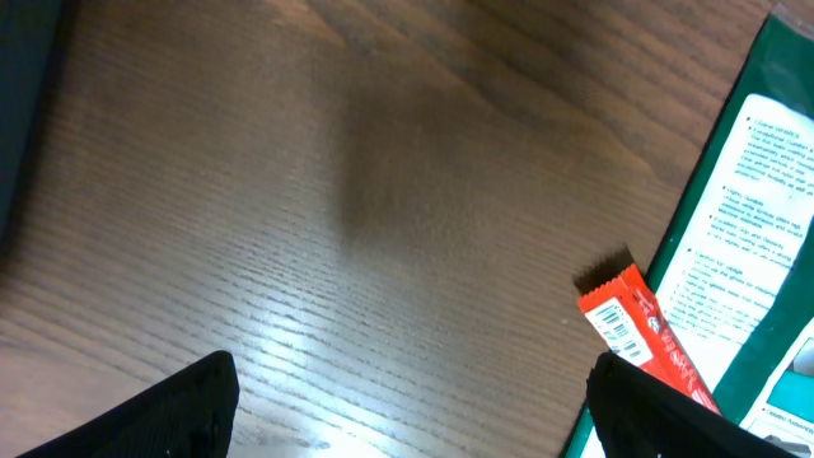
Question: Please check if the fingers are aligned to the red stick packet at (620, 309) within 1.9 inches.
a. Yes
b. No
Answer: b

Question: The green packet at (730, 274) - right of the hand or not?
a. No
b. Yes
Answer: b

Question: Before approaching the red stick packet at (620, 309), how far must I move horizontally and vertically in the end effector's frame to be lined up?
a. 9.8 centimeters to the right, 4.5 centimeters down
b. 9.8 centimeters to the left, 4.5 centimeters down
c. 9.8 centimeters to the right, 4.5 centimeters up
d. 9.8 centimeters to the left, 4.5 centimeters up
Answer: a

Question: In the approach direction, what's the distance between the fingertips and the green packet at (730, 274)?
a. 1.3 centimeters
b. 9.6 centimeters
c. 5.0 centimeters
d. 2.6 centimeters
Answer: b

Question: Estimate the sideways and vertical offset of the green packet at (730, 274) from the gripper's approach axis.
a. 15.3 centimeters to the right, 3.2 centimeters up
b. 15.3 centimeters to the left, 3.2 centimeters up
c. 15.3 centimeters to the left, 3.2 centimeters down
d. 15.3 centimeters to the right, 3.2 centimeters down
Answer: d

